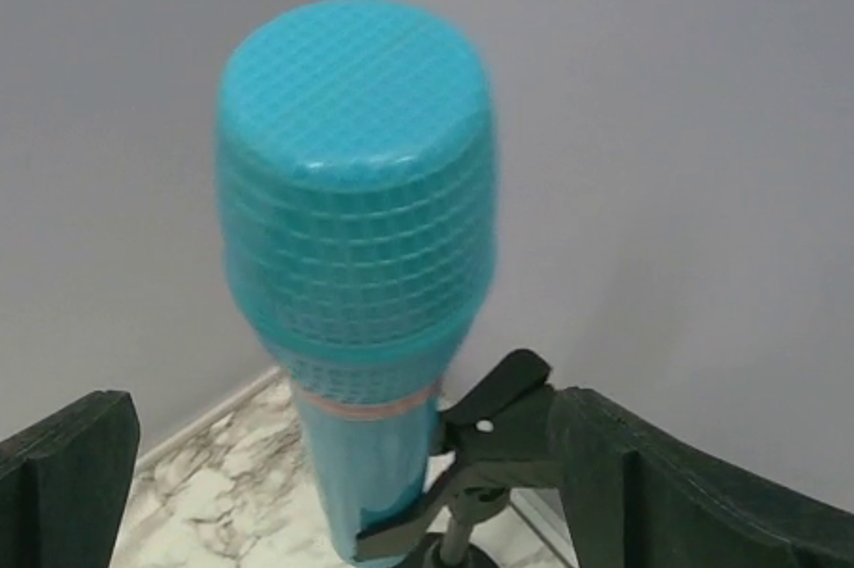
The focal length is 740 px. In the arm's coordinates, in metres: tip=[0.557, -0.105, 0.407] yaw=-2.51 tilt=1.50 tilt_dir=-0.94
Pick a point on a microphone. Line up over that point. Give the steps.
Microphone: at (356, 134)
Where the gripper would land: (341, 407)
Error right in the image ≈ 0.005 m
Error up in the image ≈ -0.003 m
Image right, in the arm's axes = (cos(yaw), sin(yaw)) = (cos(-2.51), sin(-2.51)) = (-0.807, -0.590)
Image up, in the arm's axes = (-sin(yaw), cos(yaw)) = (0.590, -0.807)
Move = error right * image right + error up * image up = 0.005 * (-0.807, -0.590) + (-0.003) * (0.590, -0.807) = (-0.006, -0.001) m
Goal = tip + move = (0.557, -0.105) + (-0.006, -0.001) = (0.551, -0.106) m
Distance to move = sqrt((-0.006)^2 + (-0.001)^2) = 0.006 m
Lined up to begin with (within 0.02 m)? 0.006 < 0.02, so yes
